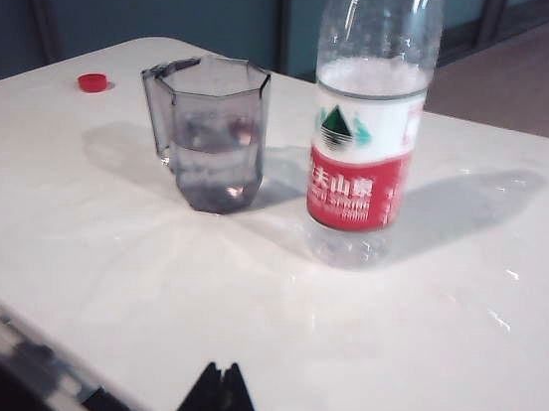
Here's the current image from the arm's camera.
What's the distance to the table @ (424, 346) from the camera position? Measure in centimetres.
26.5 centimeters

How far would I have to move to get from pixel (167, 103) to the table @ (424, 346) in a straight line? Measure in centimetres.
22.5 centimeters

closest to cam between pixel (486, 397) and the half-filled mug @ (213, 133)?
Pixel (486, 397)

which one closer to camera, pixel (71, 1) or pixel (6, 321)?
Pixel (6, 321)

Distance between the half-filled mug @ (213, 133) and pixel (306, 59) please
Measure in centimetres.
207.5 centimeters

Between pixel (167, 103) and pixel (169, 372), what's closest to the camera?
Pixel (169, 372)

